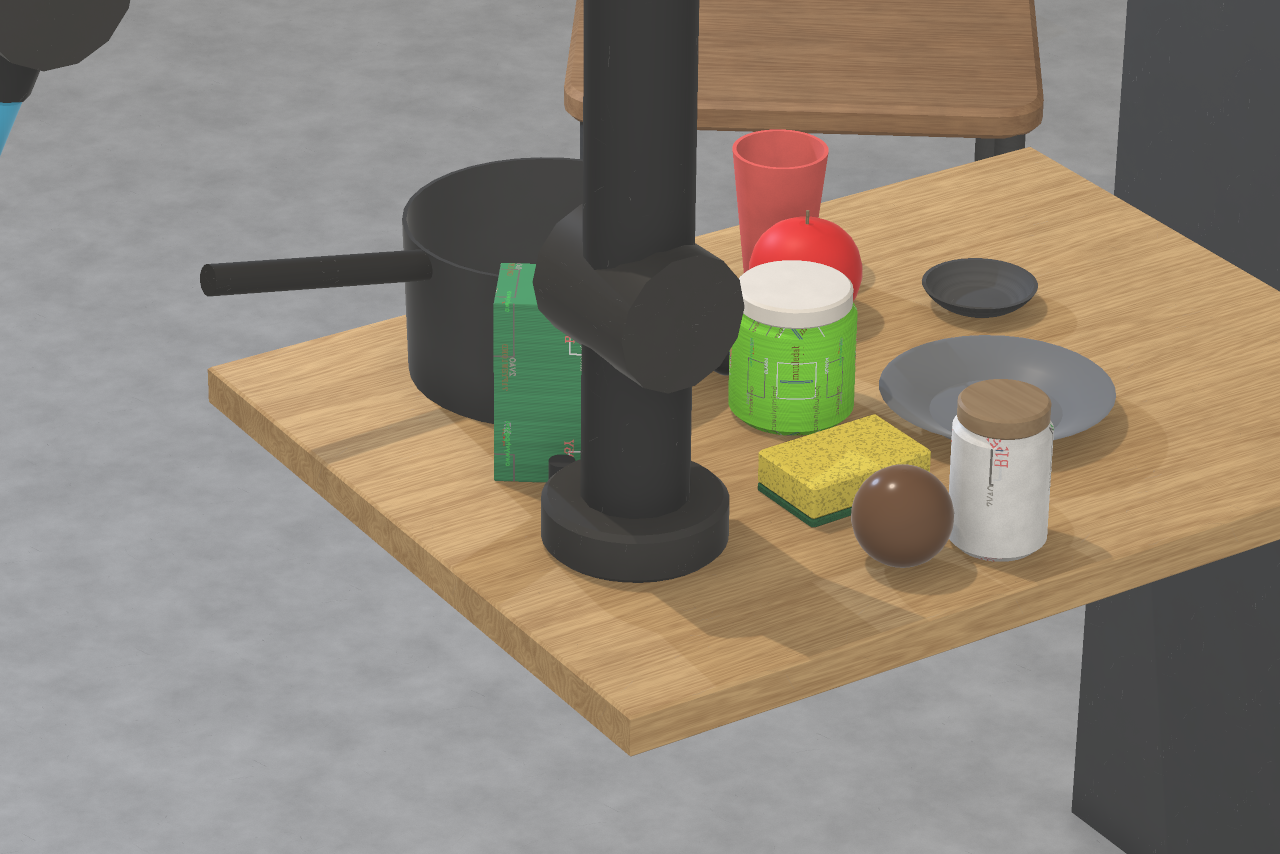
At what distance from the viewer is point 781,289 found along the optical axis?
3.001m

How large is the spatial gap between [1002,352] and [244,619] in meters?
1.188

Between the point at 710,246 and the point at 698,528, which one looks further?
the point at 710,246

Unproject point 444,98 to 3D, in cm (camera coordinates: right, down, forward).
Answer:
(-22.8, -38.4, 514.9)

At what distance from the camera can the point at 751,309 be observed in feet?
9.801

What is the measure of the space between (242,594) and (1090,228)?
1.120m

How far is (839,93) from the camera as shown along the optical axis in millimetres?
4031

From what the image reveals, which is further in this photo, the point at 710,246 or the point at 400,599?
the point at 400,599

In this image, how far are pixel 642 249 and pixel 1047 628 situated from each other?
1422 mm

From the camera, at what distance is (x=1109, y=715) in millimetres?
3728

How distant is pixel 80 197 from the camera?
4.897 metres

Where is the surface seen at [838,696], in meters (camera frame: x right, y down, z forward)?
(0.179, 0.243, 3.979)

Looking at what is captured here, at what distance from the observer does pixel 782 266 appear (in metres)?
3.032

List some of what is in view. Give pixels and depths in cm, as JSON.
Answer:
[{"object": "cup", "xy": [776, 181], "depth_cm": 317.4}, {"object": "bowl", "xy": [979, 286], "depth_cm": 322.0}]

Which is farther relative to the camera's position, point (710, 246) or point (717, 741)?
point (717, 741)

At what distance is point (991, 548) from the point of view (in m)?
2.859

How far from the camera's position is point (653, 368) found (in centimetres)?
277.0

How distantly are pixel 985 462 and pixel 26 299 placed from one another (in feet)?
6.696
